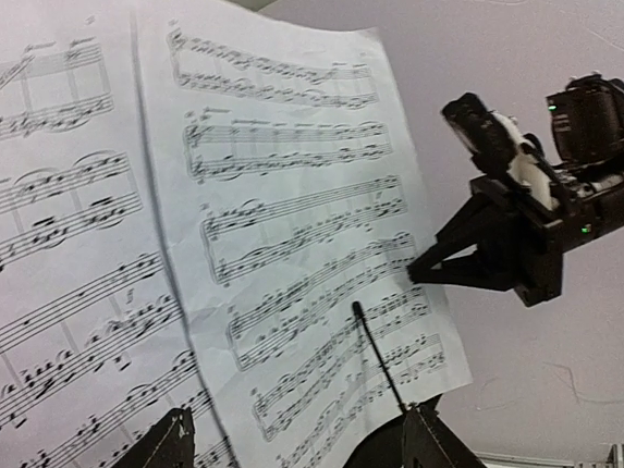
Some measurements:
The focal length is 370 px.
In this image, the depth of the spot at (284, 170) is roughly 7.8 inches.
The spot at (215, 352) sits 5.8 inches from the camera.
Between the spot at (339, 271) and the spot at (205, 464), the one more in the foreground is the spot at (205, 464).
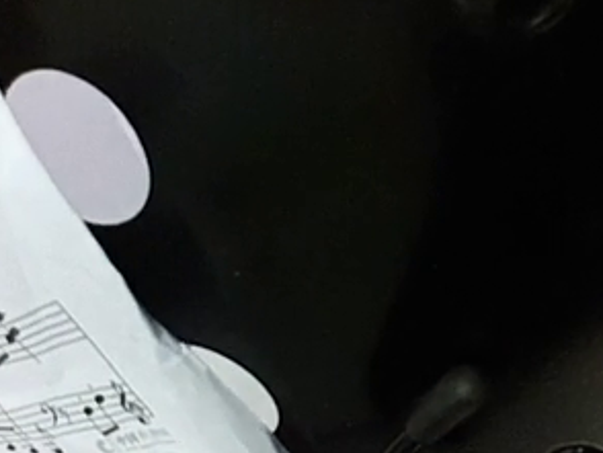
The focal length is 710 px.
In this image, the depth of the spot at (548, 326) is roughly 2.8 inches.
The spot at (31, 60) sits 3.0 inches from the camera.
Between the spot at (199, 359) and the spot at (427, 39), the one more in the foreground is the spot at (427, 39).
